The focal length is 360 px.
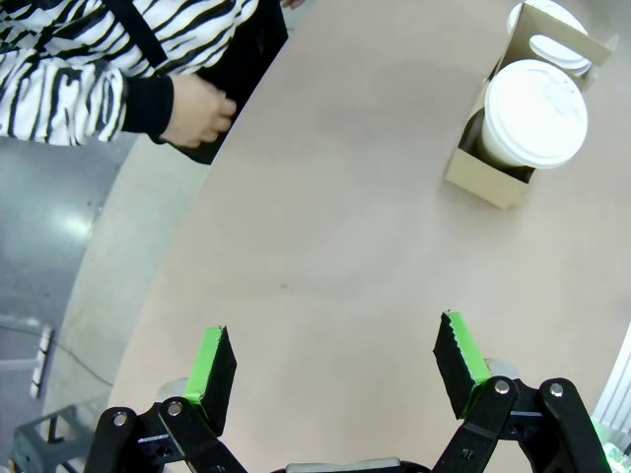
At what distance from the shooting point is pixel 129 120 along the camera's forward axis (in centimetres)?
37.0

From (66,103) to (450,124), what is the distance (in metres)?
0.465

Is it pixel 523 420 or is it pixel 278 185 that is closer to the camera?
pixel 523 420

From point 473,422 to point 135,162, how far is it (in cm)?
185.7

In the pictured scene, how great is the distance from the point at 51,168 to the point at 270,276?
2.148m

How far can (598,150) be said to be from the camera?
0.369 meters

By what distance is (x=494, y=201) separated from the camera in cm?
38.2

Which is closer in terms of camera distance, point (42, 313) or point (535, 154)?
point (535, 154)

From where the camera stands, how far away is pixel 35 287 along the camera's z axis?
1656 millimetres

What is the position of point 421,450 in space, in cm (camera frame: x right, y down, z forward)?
(12.5, 24.6, 36.0)

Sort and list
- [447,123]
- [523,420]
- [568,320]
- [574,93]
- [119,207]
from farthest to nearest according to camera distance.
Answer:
[119,207] → [447,123] → [568,320] → [574,93] → [523,420]

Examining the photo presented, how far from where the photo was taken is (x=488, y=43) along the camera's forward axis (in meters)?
0.426

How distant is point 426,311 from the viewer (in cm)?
38.9

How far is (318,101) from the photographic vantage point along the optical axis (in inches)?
18.18

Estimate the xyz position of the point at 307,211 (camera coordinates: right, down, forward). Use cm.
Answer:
(-1.0, -3.7, 43.9)

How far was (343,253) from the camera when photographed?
1.380 ft

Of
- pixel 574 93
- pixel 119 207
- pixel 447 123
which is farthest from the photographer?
pixel 119 207

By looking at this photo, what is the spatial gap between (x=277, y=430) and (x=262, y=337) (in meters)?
0.119

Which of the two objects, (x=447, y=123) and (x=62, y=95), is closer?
(x=62, y=95)

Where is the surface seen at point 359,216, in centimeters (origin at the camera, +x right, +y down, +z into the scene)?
(5.2, -3.1, 42.4)

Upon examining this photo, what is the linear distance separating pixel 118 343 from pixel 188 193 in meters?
0.783

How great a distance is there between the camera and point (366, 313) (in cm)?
40.3

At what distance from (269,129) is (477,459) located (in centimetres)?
46.2
